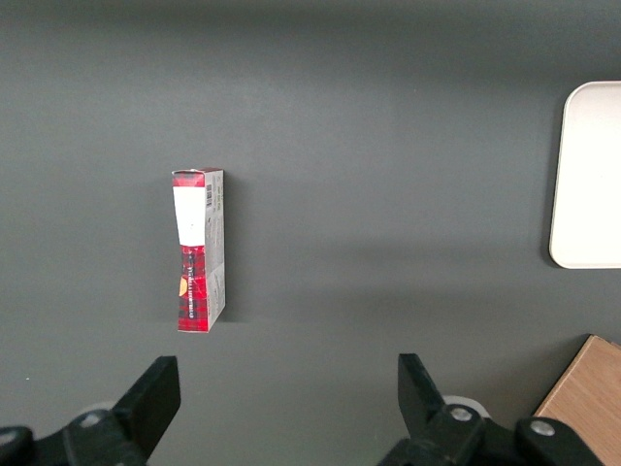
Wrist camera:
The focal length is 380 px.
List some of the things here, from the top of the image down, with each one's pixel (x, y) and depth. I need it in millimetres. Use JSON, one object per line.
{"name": "red and white box", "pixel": [198, 194], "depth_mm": 430}
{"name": "white tray", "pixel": [586, 231], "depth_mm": 545}
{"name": "brown wooden block", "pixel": [587, 397], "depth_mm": 537}

